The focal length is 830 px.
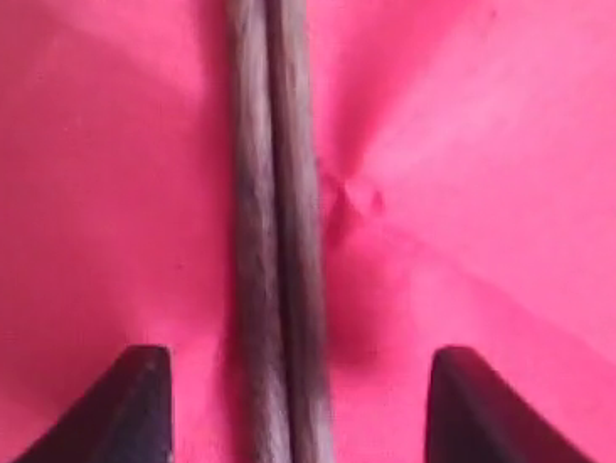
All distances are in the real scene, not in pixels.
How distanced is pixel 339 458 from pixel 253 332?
2.6 centimetres

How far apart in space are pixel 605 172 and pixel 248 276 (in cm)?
5.8

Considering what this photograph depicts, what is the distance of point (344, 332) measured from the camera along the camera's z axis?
0.435ft

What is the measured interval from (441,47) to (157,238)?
0.05 meters

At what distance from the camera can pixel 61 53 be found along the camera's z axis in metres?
0.12

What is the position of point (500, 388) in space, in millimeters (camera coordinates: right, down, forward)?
(24, 19, 104)

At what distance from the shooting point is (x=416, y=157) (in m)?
0.13

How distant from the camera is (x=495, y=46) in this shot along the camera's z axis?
126 mm

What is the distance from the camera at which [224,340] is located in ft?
0.43

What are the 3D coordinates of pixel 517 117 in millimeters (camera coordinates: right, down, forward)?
(32, -18, 128)

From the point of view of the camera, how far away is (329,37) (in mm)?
124

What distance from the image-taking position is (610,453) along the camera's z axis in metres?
0.14

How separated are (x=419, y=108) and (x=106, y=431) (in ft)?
0.22

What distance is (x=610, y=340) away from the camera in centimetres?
13.8

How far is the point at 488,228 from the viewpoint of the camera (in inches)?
5.17

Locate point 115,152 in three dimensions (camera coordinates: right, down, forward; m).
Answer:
(-0.029, -0.012, 0.123)

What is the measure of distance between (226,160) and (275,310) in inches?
0.96

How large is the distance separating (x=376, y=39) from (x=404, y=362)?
0.168ft
